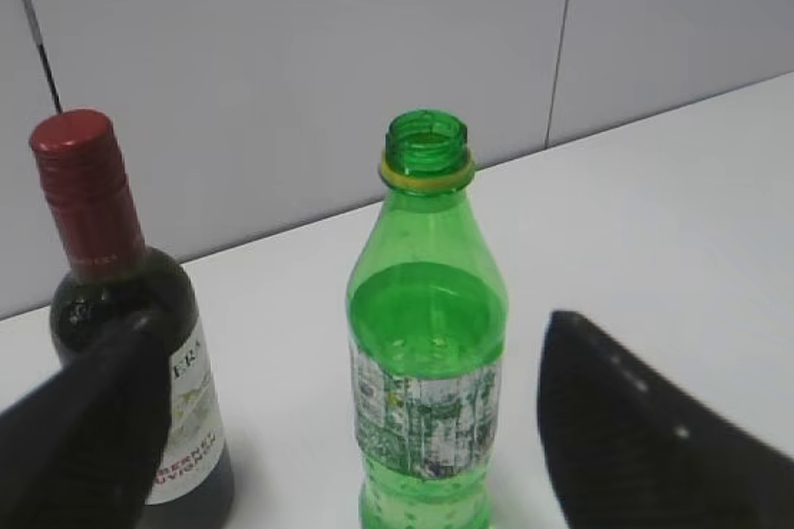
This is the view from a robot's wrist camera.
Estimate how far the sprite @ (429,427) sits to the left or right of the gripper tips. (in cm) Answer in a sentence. Seen from the wrist camera, the sprite @ (429,427) is offset from the fingertips by 3.1 centimeters right.
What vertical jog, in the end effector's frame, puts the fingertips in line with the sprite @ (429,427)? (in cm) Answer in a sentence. The TCP, moving up or down in the tool frame to center on the sprite @ (429,427), needs to go 11.2 centimeters down.
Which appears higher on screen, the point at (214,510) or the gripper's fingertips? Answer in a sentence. The gripper's fingertips are higher in the picture.
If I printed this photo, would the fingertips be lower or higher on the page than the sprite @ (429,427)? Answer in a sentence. In the photo, the fingertips appear higher than the sprite @ (429,427).
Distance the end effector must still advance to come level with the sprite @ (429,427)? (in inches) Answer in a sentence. Projected onto the approach axis, the distance from the fingertips to the sprite @ (429,427) comes to 4.6 inches.
